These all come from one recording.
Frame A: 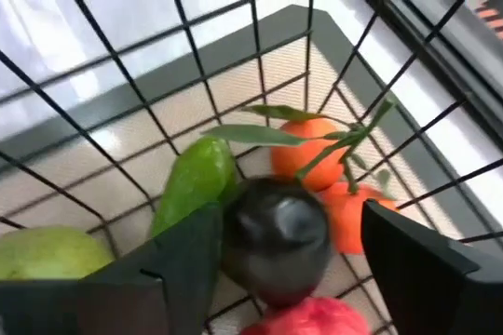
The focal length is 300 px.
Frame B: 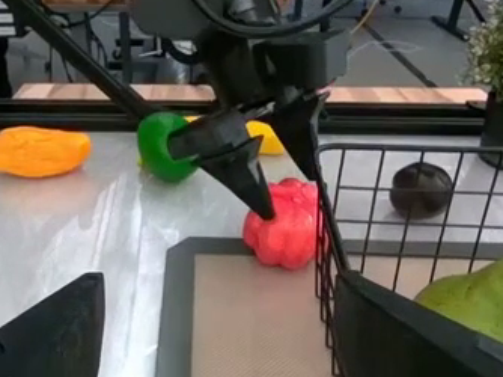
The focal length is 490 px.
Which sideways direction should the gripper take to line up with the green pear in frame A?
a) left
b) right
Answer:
a
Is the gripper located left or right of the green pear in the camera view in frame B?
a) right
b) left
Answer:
b
